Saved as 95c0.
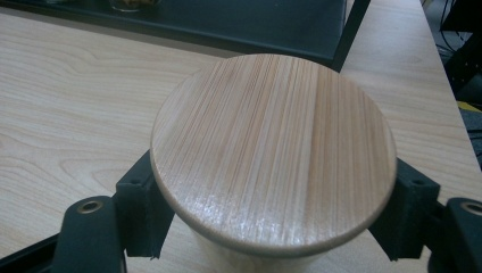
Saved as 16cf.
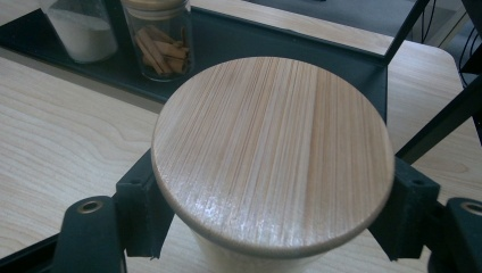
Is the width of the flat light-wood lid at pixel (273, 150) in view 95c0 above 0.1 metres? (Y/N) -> N
